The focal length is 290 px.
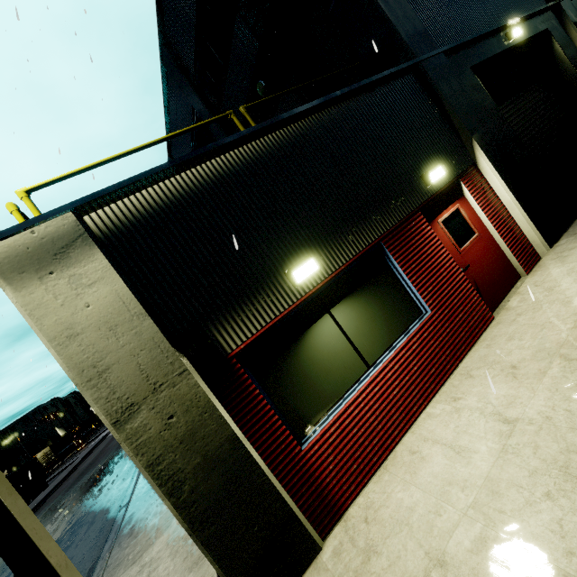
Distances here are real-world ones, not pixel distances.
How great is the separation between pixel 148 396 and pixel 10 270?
191cm

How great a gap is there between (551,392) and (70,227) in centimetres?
574

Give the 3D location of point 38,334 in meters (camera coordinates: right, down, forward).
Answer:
(-2.56, 0.47, 2.95)

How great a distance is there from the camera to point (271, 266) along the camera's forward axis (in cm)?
418

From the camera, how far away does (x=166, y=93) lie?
618 inches

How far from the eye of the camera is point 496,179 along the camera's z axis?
20.3 feet

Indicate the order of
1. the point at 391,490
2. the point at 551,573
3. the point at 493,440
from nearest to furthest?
the point at 551,573 → the point at 493,440 → the point at 391,490

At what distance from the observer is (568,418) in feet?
9.55

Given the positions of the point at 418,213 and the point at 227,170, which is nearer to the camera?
the point at 227,170

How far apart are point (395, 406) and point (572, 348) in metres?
2.32

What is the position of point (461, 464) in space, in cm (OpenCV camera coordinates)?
(192, 196, 321)

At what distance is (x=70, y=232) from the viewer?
3.22m

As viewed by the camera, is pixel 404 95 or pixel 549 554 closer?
pixel 549 554

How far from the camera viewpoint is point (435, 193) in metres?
5.67

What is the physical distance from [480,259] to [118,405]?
663cm

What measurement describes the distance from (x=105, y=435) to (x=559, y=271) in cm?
5623

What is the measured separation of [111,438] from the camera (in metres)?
36.2

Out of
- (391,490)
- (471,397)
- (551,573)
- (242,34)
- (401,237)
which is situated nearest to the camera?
(551,573)

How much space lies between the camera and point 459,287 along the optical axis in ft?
17.5

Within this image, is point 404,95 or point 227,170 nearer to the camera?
point 227,170

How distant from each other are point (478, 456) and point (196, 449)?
10.1 feet

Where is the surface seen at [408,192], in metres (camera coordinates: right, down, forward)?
(2.27, -1.81, 5.43)

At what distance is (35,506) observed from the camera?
23.4 metres
